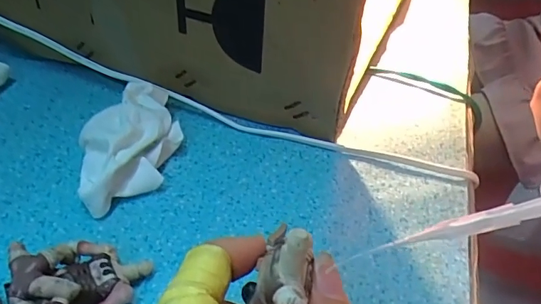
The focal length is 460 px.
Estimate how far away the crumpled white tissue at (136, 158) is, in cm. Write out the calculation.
Opposite edges: (155, 86), (95, 218)
Real size ≈ 8.5 cm
Apparent size = sqrt((155 - 95)^2 + (218 - 86)^2) = 145 px
Distance = focal length * real size / apparent size = 460 * 8.5 / 145 = 27.0 cm
